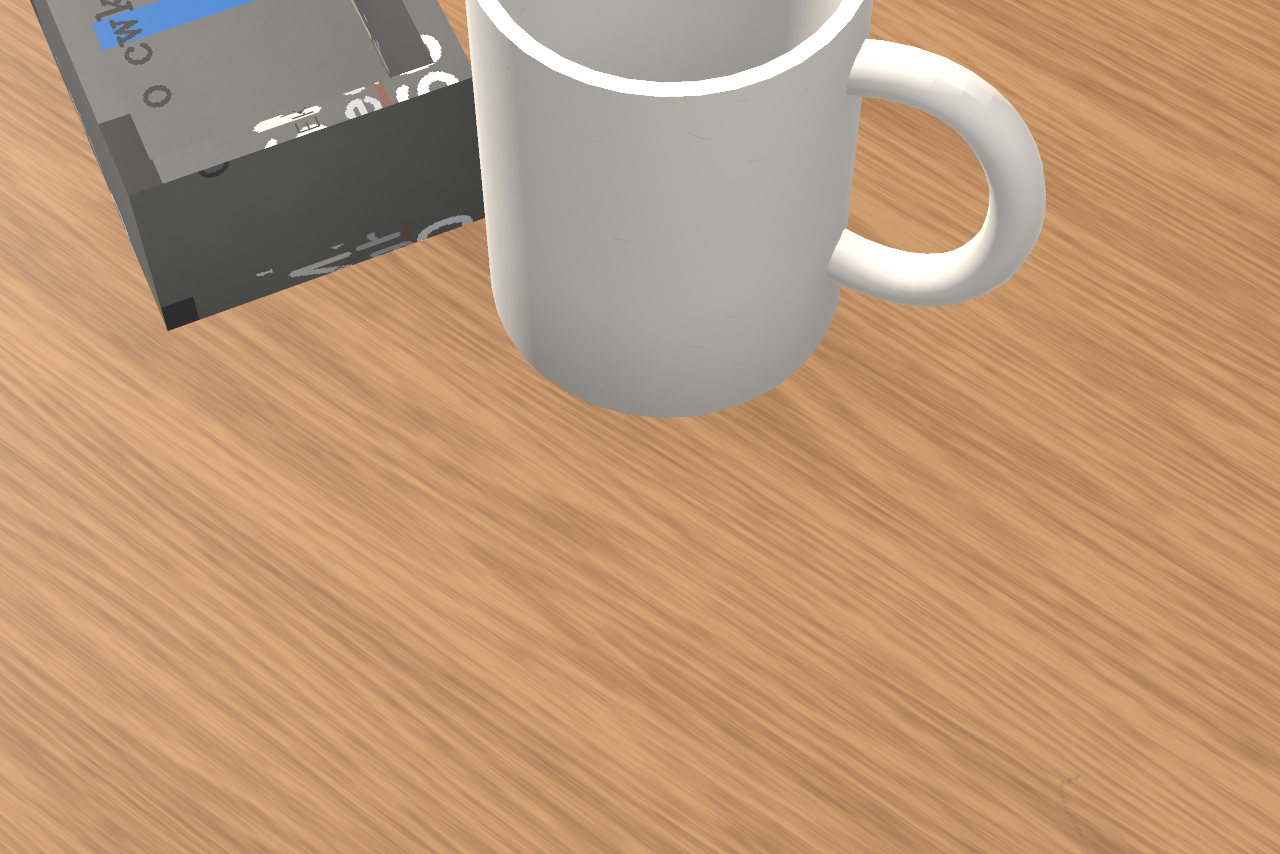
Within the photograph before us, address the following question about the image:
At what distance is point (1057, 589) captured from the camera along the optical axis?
47.8 centimetres

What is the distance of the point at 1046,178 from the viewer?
52.7 cm

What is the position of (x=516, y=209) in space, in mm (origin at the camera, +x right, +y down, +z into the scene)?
(-22, -39, 461)

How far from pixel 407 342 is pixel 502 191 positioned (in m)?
0.06

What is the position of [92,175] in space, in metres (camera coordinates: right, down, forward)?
(-0.113, -0.052, 0.528)

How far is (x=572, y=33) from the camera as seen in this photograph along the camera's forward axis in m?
0.49

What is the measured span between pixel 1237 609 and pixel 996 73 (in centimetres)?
13.2

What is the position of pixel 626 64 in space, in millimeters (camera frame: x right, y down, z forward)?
(-3, -72, 510)

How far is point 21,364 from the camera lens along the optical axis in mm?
504

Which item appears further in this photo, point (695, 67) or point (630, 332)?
point (695, 67)

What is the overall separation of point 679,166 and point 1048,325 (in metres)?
0.11

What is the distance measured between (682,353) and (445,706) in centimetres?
7.9

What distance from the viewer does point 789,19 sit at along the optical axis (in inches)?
19.08

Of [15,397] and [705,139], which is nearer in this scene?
[705,139]

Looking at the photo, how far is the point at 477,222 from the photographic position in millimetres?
522

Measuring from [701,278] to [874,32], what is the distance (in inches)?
4.48

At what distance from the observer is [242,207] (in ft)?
1.60

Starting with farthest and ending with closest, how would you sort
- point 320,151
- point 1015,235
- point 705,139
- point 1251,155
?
1. point 1251,155
2. point 320,151
3. point 1015,235
4. point 705,139

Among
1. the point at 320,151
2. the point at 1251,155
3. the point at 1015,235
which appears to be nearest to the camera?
the point at 1015,235

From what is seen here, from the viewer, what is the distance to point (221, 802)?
0.46m

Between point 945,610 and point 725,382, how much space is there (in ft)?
0.20

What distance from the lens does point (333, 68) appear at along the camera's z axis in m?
0.54
